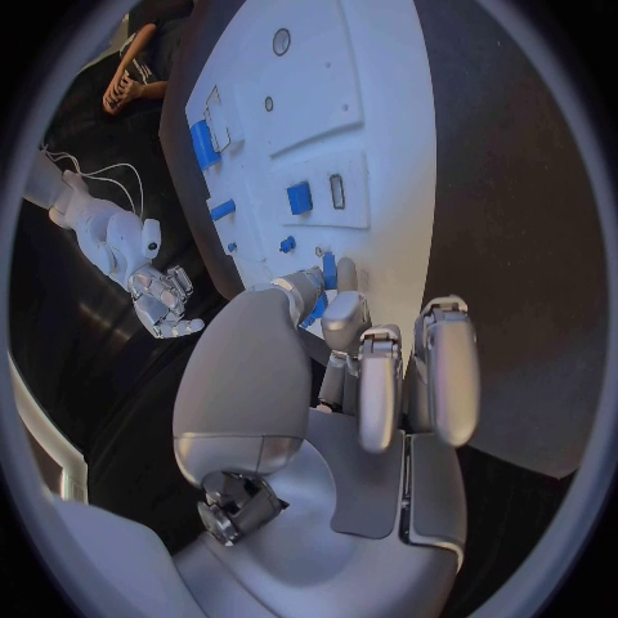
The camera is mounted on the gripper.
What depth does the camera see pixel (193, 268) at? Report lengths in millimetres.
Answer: About 953 mm.
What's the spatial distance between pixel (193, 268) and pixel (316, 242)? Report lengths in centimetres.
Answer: About 107.0 cm.
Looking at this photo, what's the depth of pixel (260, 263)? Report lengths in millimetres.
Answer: About 303 mm.
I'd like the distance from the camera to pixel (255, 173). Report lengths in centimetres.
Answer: About 19.3 cm.
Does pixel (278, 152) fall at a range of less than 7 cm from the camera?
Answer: Nope.
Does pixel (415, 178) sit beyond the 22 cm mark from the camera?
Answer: Nope.
